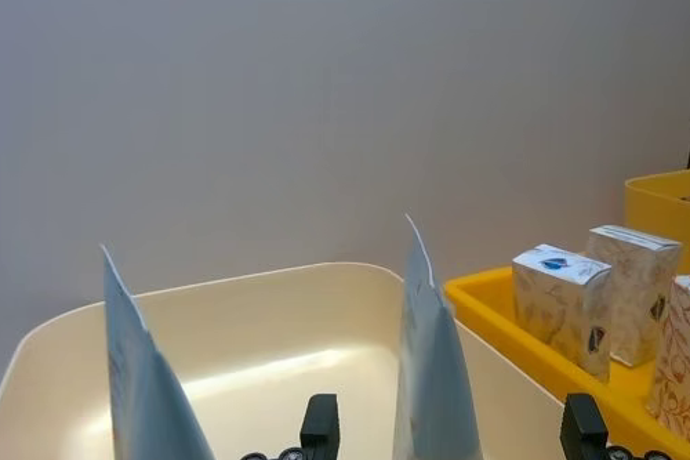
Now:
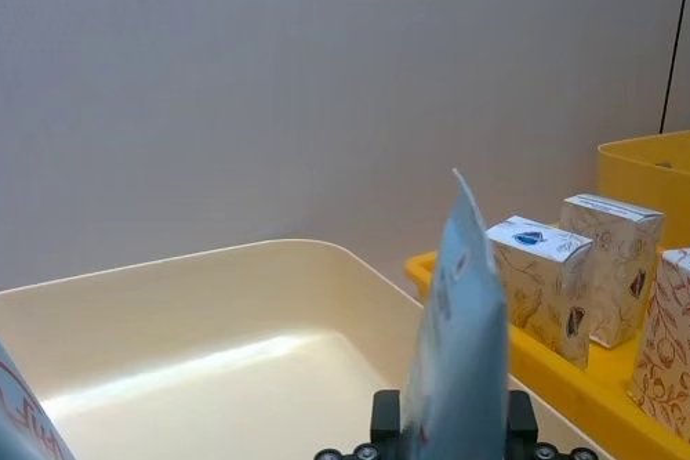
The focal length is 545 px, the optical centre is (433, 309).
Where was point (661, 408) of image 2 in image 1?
[675, 420]
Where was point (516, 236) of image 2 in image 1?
[543, 262]
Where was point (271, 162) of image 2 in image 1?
[328, 194]
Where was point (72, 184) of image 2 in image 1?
[163, 212]
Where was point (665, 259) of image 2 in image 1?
[677, 283]
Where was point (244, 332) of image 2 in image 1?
[299, 344]
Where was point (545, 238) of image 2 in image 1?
[569, 264]
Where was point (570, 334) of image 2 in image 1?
[591, 351]
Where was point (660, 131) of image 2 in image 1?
[687, 166]
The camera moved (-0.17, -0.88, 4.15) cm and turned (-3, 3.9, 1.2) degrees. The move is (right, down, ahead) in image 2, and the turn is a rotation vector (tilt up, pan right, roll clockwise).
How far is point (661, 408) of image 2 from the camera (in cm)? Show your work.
Match in image 1: (675, 420)
Lens distortion: small
Without the rotation = (675, 420) rotated by (3, -3.9, -1.2) degrees = (632, 383)
Disparity in x = 632 − 661 = -29 px
Pixels from centre = 632 − 433 = 199 px
Depth = (focal length × move right − pixels from centre × move ahead) / disparity = (545 × (-0.17) − 199 × 4.15) / (-29) = (-92.65 − 825.85) / (-29) = -918.5 / (-29) = 31.7 cm
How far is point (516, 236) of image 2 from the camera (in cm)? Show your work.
Match in image 1: (543, 262)
Lens distortion: small
Without the rotation = (543, 262) rotated by (3, -3.9, -1.2) degrees = (504, 232)
Disparity in x = 504 − 516 = -12 px
Pixels from centre = 504 − 433 = 71 px
Depth = (focal length × move right − pixels from centre × move ahead) / disparity = (545 × (-0.17) − 71 × 4.15) / (-12) = (-92.65 − 294.65) / (-12) = -387.3 / (-12) = 32.3 cm
